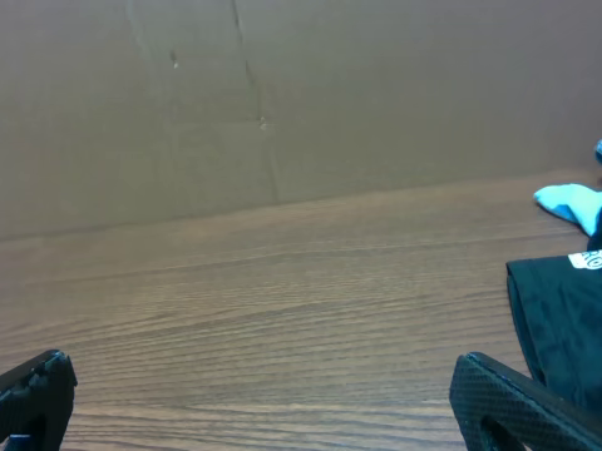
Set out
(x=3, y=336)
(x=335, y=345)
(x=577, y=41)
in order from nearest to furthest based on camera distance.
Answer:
1. (x=335, y=345)
2. (x=3, y=336)
3. (x=577, y=41)

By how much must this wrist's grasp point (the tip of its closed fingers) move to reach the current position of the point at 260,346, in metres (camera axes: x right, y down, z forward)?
(-0.028, 0.075, 0.271)

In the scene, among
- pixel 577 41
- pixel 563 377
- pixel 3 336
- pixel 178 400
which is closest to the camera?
pixel 563 377

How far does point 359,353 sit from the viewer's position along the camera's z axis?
1.121 feet

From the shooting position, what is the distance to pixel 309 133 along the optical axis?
0.59 metres

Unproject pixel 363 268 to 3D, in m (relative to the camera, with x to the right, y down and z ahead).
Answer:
(0.066, 0.047, 0.451)

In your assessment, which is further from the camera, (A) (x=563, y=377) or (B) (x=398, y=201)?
(B) (x=398, y=201)

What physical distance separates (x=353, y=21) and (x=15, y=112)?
0.53 metres

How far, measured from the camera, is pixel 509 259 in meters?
0.42

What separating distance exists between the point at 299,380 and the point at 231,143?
38.4 cm

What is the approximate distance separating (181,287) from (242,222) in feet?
0.54

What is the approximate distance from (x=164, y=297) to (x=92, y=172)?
31.0 centimetres

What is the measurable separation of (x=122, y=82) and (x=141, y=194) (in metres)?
0.18

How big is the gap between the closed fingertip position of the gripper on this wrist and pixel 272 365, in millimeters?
263

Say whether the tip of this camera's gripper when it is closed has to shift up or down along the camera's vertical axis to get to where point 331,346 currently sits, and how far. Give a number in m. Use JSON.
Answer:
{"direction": "down", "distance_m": 0.069}

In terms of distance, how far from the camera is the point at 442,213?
0.53 m

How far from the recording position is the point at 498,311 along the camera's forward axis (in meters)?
0.36

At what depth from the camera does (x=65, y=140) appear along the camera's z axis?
616 mm

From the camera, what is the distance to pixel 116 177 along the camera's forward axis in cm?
64.1

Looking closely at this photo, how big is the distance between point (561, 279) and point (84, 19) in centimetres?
63.6

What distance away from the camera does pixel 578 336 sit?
316mm

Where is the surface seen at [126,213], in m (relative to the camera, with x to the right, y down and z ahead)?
(-0.300, -0.021, 0.672)

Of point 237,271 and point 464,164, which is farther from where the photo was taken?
point 464,164

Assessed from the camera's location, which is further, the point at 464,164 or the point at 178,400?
the point at 464,164

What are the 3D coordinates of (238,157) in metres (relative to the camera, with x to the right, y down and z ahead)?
(-0.095, -0.104, 0.613)

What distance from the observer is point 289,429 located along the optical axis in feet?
0.94

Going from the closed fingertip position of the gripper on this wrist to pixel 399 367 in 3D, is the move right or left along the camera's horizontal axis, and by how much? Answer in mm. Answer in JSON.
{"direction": "right", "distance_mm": 85}
